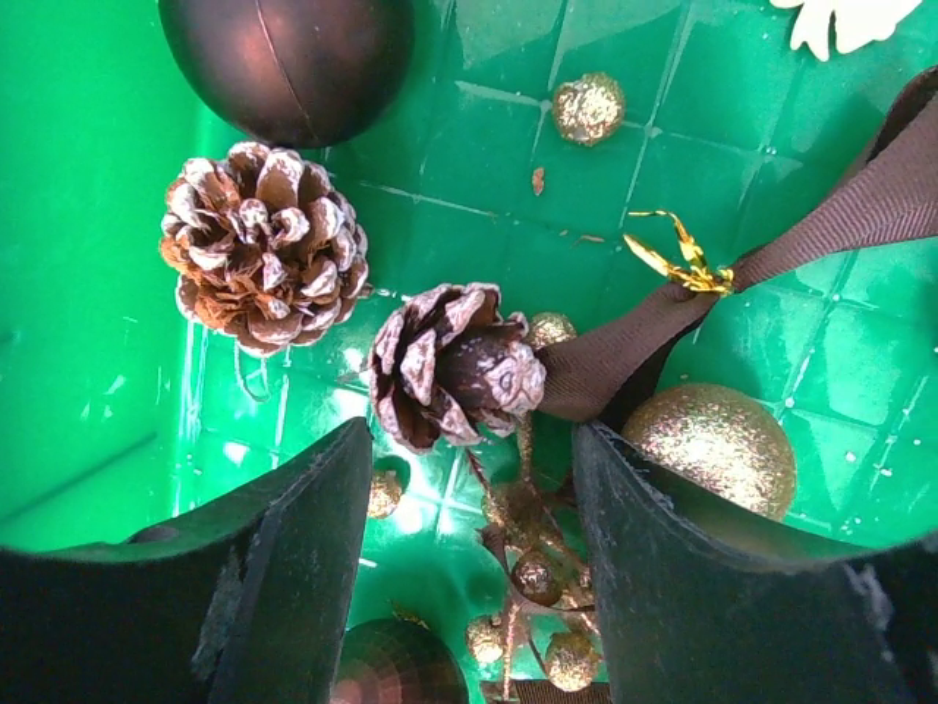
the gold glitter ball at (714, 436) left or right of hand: right
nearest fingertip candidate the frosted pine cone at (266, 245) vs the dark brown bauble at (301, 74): the frosted pine cone
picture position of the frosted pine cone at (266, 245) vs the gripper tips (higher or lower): higher
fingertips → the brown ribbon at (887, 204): 10.4 centimeters
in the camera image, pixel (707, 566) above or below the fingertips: below
